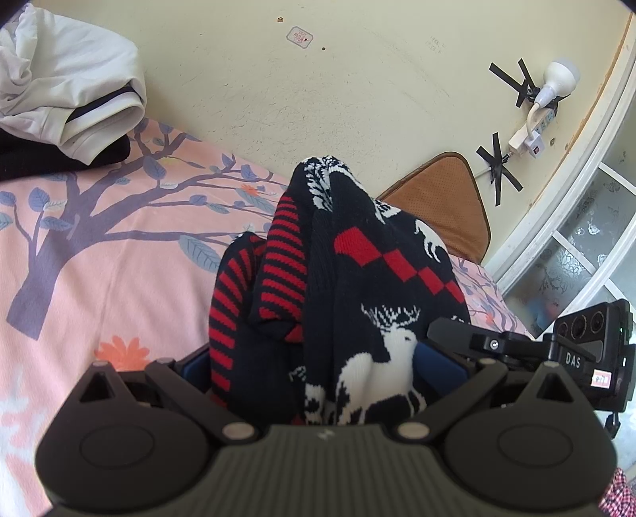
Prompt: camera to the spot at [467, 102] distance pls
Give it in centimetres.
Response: 43.7 cm.

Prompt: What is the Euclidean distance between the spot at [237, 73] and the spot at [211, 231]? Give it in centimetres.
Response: 25.5 cm.

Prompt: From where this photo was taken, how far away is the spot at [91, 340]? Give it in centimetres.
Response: 10.5 cm.

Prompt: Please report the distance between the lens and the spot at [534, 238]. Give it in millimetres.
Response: 692 mm.

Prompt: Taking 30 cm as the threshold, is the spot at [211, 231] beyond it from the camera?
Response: No.

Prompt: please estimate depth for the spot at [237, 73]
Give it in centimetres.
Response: 32.2 cm.

